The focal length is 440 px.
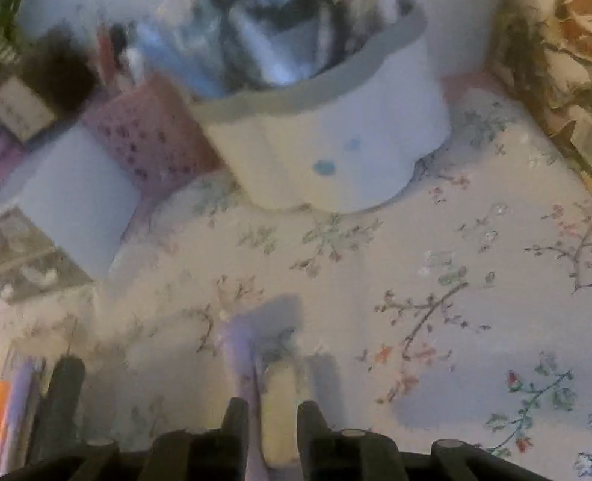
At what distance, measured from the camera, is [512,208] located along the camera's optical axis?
21.7cm

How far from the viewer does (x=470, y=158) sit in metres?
0.25

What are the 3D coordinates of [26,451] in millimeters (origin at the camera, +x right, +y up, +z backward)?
(-134, -101, -175)

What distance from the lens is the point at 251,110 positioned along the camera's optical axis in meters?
0.22

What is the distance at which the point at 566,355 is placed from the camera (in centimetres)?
15.5

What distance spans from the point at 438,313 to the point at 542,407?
0.213 ft

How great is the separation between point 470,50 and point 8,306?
0.47m

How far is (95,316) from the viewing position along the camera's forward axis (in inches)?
11.70

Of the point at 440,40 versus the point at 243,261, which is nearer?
the point at 243,261

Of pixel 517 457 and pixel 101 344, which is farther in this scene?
pixel 101 344

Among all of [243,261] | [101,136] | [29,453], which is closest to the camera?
[29,453]

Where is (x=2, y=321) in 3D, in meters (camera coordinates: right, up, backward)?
(-0.282, -0.069, -0.359)

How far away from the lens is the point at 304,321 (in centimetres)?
22.3

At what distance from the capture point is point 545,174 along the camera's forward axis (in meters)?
0.22

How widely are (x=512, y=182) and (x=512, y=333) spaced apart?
0.09 metres

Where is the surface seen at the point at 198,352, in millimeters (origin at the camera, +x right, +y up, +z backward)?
(-53, -61, -237)

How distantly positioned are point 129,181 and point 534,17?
1.119ft

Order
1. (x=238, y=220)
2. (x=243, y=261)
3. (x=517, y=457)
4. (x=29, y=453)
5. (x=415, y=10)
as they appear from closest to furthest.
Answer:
(x=517, y=457) < (x=29, y=453) < (x=415, y=10) < (x=243, y=261) < (x=238, y=220)

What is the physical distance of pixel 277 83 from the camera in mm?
212

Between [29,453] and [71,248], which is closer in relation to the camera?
[29,453]

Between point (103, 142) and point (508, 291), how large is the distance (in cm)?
32.0

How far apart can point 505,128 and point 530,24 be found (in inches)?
3.07

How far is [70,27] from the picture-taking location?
1.045 feet
